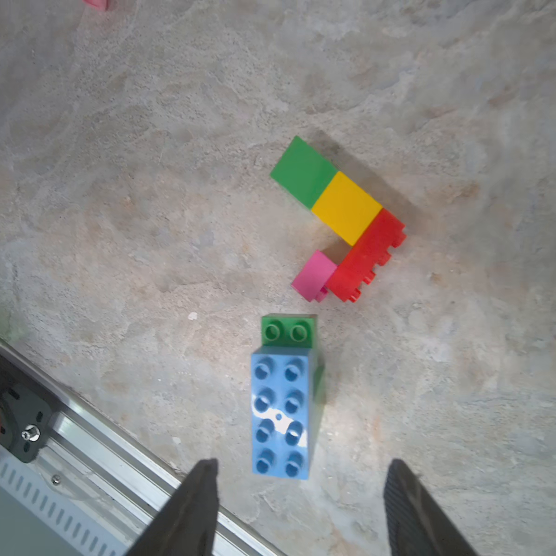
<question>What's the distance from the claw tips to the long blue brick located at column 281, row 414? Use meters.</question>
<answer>0.072</answer>
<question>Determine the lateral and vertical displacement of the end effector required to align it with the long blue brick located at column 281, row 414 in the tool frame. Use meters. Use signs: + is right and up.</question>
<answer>[-0.011, -0.040]</answer>
